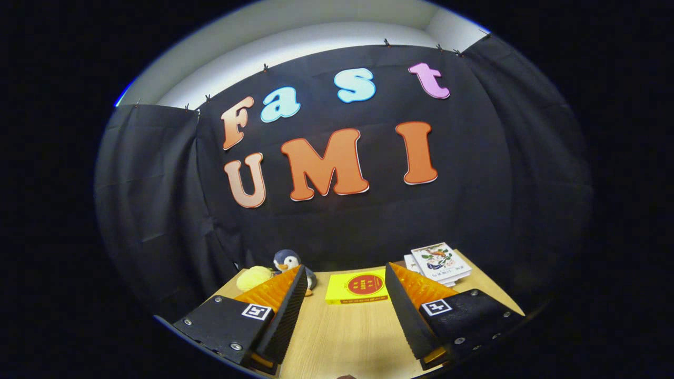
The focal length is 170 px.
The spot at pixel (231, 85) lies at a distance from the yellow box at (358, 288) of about 152.4 cm.
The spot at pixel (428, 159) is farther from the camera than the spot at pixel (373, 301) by 21.3 cm.
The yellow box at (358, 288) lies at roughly 50.6 cm from the camera.
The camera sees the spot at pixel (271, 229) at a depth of 85.1 cm.
